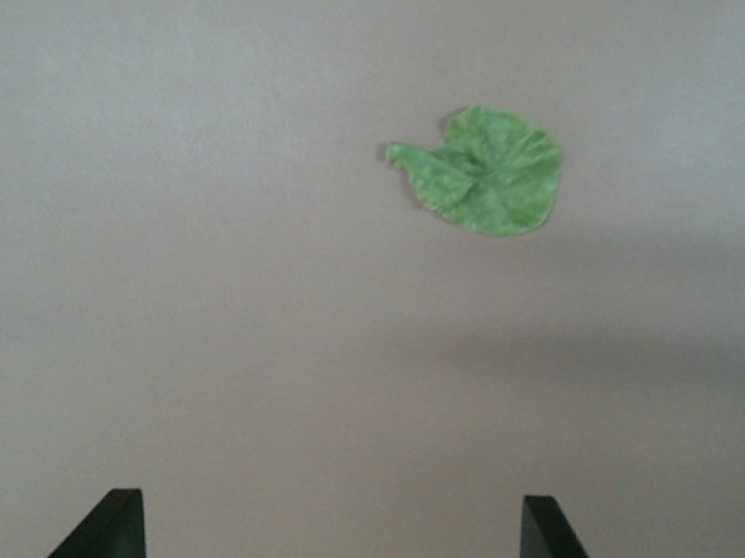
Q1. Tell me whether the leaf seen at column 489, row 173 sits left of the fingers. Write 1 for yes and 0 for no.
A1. 0

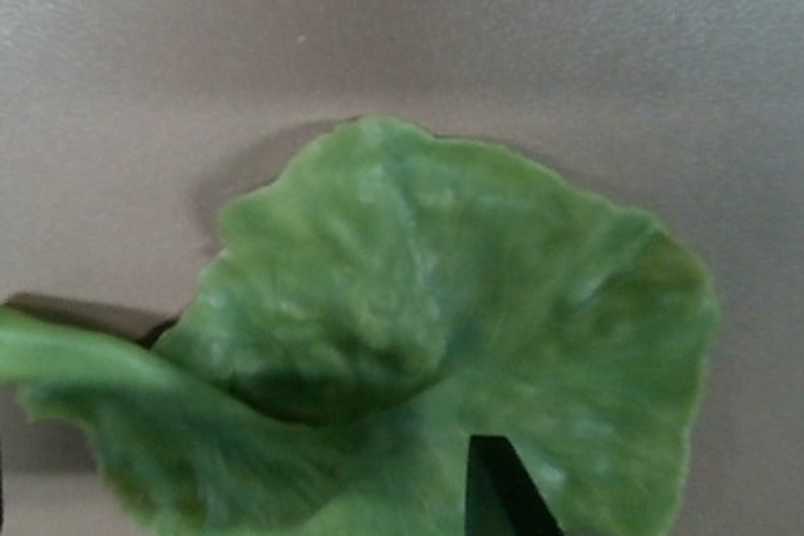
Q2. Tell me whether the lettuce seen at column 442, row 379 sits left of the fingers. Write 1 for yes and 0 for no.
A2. 0

